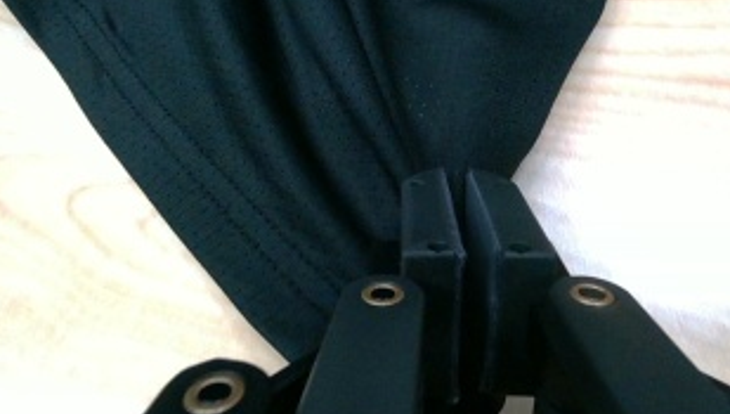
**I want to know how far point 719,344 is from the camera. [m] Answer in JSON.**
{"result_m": 0.102}

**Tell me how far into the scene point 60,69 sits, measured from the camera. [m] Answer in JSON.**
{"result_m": 0.148}

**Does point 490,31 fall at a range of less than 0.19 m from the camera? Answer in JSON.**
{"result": true}

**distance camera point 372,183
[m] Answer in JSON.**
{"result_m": 0.107}

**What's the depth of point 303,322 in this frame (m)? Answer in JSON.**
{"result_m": 0.095}

